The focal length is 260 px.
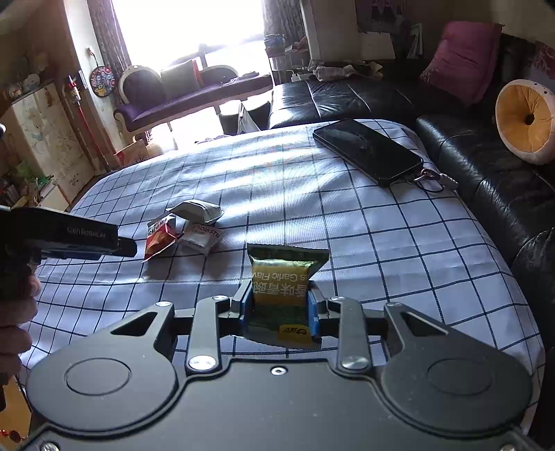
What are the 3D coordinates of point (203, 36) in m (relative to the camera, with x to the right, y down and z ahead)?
(-0.872, -2.143, 2.245)

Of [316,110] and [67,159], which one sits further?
[67,159]

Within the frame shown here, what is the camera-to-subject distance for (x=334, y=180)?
1.009ft

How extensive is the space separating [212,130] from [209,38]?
1.143 meters

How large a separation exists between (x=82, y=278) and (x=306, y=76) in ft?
7.192

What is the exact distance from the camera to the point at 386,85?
4.391 feet

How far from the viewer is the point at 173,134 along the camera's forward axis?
277.4 cm

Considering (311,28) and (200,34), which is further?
(200,34)

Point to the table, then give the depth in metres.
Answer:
[399, 243], 0.226 metres

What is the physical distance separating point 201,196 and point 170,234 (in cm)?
8.5

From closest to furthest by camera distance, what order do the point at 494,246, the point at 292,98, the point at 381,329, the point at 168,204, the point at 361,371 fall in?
the point at 361,371
the point at 381,329
the point at 494,246
the point at 168,204
the point at 292,98

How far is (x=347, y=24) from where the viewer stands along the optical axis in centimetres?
155.3

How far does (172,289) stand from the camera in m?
0.236

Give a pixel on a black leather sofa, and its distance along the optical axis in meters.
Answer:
(486, 180), 0.617 meters

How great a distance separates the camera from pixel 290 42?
201.2 cm

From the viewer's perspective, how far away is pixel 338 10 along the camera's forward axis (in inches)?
57.94

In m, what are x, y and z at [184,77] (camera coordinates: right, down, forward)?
(-1.036, -1.613, 2.320)

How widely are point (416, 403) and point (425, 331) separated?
3.7 centimetres

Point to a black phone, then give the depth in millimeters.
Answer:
(368,149), 326 millimeters

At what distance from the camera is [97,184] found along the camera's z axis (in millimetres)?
461
